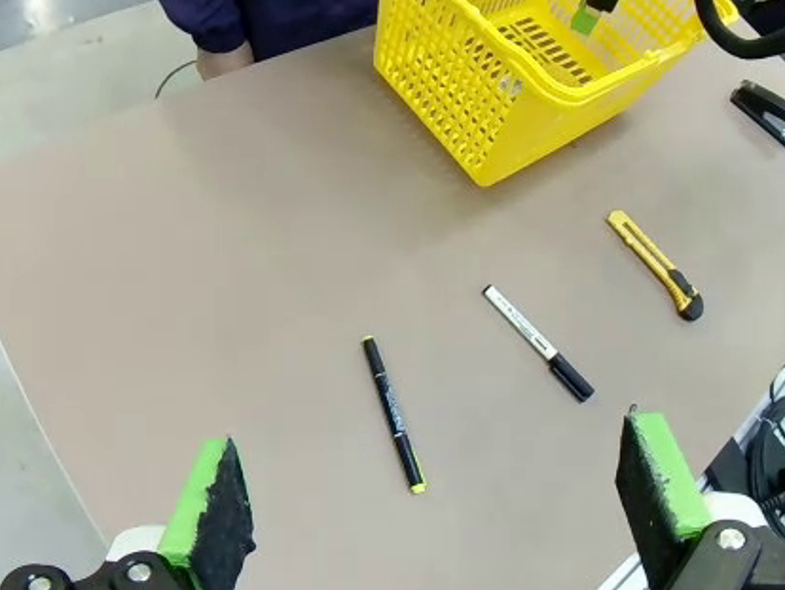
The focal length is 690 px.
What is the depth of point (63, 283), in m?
0.521
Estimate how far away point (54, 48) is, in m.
1.734
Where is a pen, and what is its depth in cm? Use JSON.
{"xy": [560, 365], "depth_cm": 59.7}
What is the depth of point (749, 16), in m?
2.568
